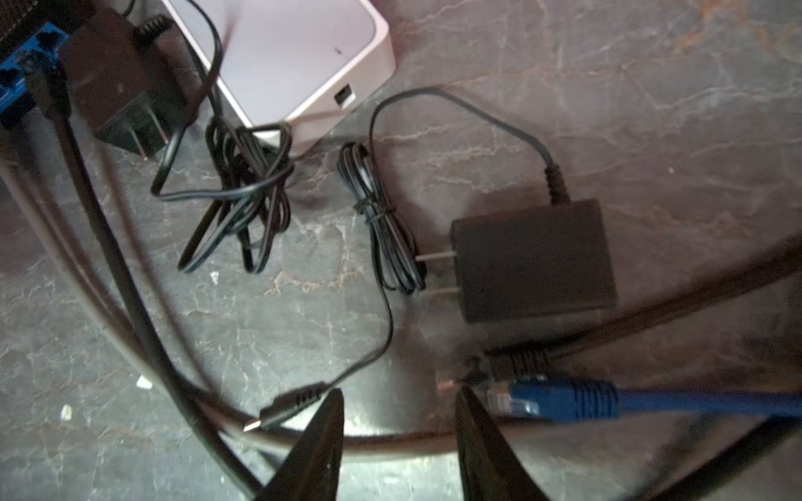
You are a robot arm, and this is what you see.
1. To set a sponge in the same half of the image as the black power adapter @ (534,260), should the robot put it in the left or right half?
right
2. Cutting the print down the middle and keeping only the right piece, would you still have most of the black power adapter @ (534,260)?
yes
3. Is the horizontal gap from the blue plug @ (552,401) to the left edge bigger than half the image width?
yes
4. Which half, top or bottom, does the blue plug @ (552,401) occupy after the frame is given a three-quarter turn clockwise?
top
